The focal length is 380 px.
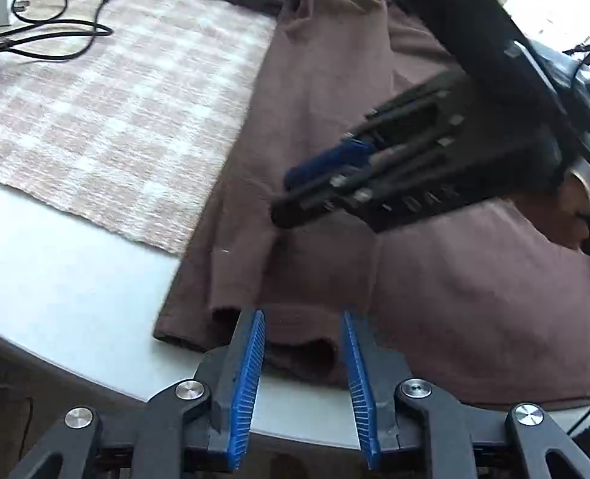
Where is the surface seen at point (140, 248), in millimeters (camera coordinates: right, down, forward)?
(-85, 6, 194)

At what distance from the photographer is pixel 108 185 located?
20.5cm

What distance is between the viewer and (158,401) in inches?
2.95

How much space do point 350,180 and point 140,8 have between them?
0.989 ft

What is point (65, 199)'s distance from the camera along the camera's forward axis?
191 millimetres

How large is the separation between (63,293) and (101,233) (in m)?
0.04

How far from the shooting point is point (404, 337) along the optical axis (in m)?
0.22

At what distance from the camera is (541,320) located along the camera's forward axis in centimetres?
26.8

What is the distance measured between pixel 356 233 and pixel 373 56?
0.20 meters

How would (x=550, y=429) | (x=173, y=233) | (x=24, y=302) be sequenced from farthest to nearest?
(x=173, y=233), (x=24, y=302), (x=550, y=429)

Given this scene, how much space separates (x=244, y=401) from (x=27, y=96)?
271mm

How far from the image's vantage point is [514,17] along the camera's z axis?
25.81 inches

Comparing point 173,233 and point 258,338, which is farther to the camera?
point 173,233

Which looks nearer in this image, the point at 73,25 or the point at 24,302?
the point at 24,302

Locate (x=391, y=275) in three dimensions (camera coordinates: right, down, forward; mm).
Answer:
(63, 24, 240)

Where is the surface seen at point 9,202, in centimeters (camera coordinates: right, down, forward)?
(-17.2, -1.9, 17.7)

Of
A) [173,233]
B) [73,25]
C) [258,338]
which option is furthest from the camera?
[73,25]

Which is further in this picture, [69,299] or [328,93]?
[328,93]

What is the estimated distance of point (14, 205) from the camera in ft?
0.58

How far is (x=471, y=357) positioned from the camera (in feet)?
0.75

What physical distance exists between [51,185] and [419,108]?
0.21 meters

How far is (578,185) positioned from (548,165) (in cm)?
3.1

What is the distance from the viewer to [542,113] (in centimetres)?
12.2
